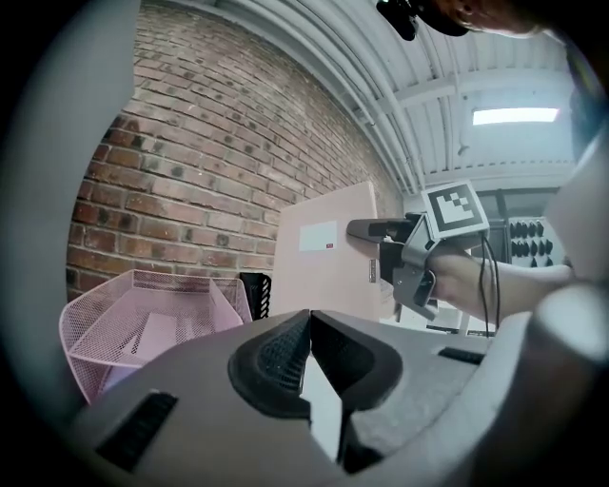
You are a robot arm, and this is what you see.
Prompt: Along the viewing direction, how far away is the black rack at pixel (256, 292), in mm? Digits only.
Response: 463

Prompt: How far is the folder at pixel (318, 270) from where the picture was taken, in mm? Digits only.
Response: 256

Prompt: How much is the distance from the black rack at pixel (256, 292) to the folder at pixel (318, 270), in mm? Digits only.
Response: 311

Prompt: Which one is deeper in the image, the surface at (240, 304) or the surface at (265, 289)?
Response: surface at (265, 289)

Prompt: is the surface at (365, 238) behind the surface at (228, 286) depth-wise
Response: No

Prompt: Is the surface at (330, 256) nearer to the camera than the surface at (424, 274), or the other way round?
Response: surface at (424, 274)

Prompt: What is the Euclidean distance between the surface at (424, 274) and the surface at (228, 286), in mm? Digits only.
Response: 490

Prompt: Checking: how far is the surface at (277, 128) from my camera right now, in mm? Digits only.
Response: 554

